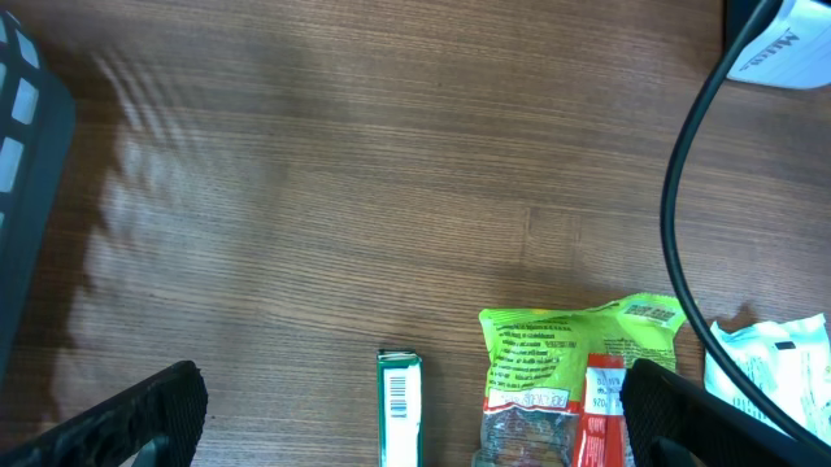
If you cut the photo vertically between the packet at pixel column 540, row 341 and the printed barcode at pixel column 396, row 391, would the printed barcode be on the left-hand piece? yes
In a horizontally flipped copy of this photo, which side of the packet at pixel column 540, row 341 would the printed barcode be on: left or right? right
